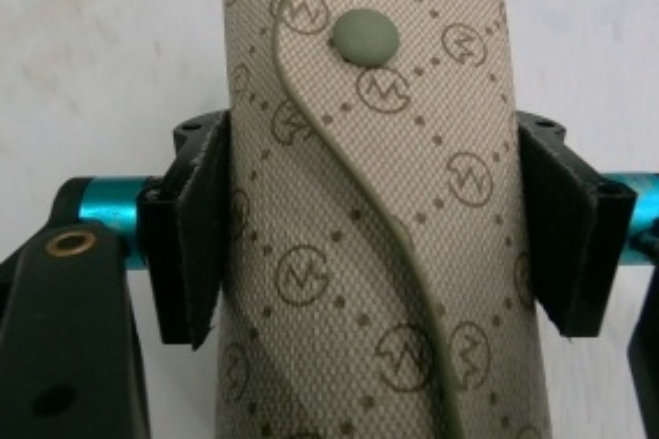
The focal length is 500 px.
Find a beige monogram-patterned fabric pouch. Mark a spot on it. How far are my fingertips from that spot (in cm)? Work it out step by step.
Where the fingertips would meet: pixel (362, 204), depth ≈ 11.2 cm
Beige monogram-patterned fabric pouch: pixel (380, 359), depth ≈ 7.4 cm
Forward = object depth - fingertip depth = 7.4 - 11.2 = -3.8 cm
Right of the fingertips ≈ 0.0 cm
Down from the fingertips ≈ 2.1 cm
Straight-line distance = √(forward² + right² + down²) = √((-3.8)² + 0.0² + 2.1²) = 4.3 cm
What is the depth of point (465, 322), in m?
0.078
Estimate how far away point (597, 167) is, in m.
0.150
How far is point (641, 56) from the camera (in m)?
0.171
